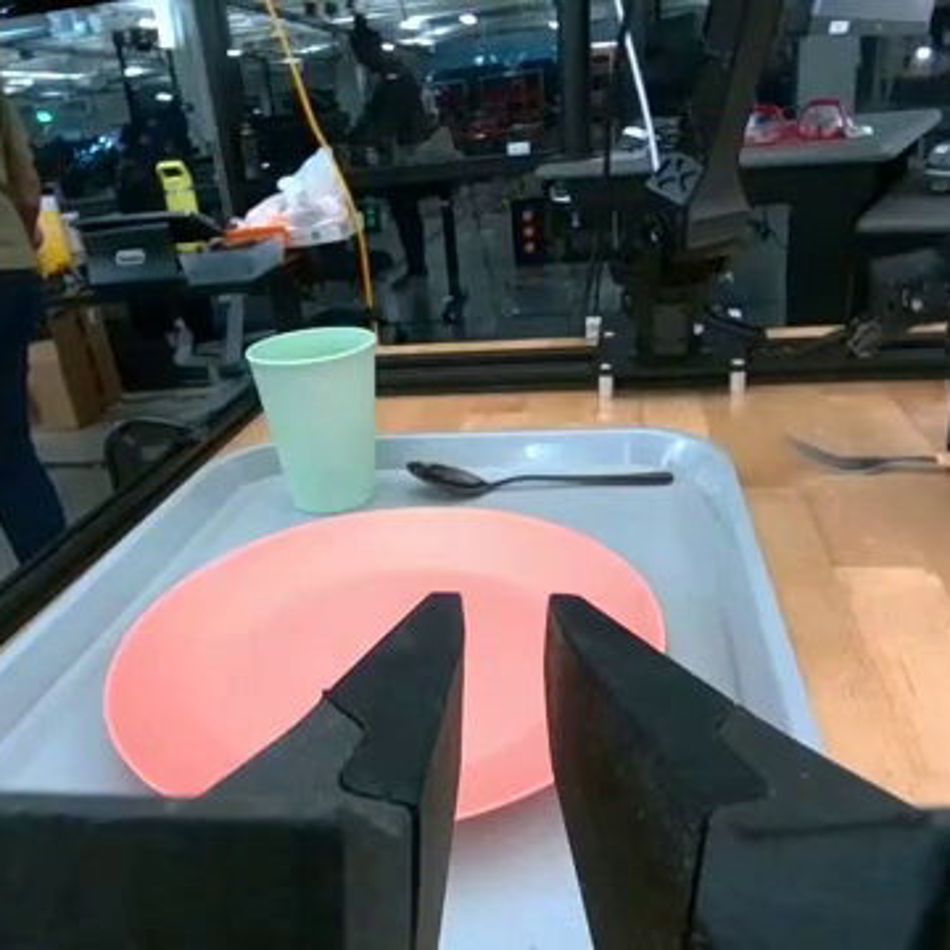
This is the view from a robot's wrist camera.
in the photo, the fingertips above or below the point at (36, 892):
above
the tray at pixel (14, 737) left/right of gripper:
left
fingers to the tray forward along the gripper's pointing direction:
215 mm
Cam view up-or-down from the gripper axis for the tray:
down
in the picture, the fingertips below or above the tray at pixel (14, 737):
above
